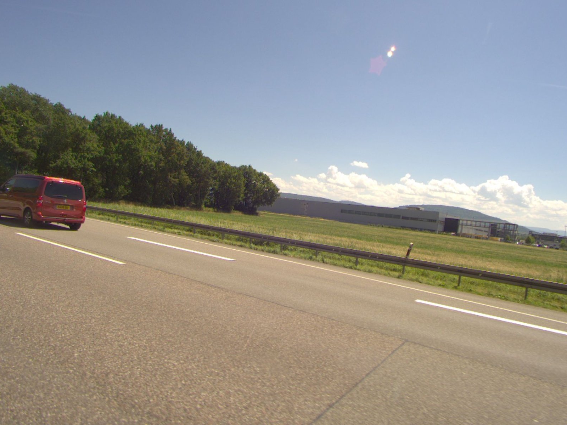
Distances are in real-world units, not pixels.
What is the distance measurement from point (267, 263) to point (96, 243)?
5.68 meters

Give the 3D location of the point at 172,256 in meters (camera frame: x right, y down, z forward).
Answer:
(-3.36, 1.31, 10.80)

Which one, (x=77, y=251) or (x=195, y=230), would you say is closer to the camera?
(x=77, y=251)

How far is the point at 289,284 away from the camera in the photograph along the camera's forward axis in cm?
847

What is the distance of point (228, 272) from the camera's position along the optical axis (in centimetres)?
918

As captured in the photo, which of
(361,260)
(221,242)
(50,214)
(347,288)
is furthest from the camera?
(221,242)

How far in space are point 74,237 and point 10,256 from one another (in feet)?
17.1

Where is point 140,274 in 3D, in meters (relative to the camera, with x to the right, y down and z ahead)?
(-3.02, 1.26, 7.51)

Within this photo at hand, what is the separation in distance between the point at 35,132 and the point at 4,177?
9.85 m

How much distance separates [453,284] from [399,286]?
3.61 meters

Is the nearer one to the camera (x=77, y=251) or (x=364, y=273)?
(x=77, y=251)

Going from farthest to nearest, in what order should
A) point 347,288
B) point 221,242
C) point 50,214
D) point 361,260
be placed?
point 221,242
point 361,260
point 50,214
point 347,288

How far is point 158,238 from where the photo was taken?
1643cm

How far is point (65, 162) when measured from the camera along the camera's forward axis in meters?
75.4

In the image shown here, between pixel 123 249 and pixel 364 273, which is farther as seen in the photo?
pixel 364 273

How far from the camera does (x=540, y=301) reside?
10.5 m

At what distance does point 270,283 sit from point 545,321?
634cm

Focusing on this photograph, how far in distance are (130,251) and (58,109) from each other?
85.9 meters

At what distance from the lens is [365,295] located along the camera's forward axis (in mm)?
8195

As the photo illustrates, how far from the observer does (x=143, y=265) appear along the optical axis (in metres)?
8.58

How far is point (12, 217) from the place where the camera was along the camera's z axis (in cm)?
1461

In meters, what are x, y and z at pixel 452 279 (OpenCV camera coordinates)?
(6.86, 2.61, 13.76)

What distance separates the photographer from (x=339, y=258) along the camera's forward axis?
16701 millimetres
